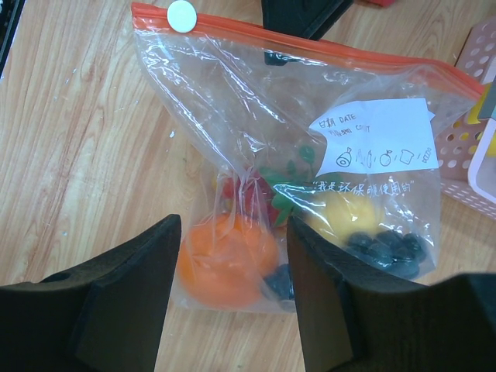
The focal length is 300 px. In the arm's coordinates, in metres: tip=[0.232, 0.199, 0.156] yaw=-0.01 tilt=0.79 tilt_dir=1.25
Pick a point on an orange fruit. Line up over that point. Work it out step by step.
Orange fruit: at (228, 252)
Going straight down, the gripper lands at: (193, 186)
Gap right in the picture: about 0.013 m
Gap up in the picture: about -0.038 m
Picture right, in the arm's axes = (cos(yaw), sin(yaw)) = (cos(-0.01), sin(-0.01)) = (1.000, -0.010)
Picture up, in the arm's axes = (-sin(yaw), cos(yaw)) = (0.010, 1.000)
Move = gap right * picture right + gap up * picture up = 0.013 * (1.000, -0.010) + (-0.038) * (0.010, 1.000) = (0.013, -0.038) m
New position = tip + move = (0.232, 0.199) + (0.013, -0.038) = (0.245, 0.161) m
Length of the move = sqrt(0.013^2 + (-0.038)^2) = 0.040 m
Lined up before the move (within 0.02 m)? 0.040 >= 0.02, so no
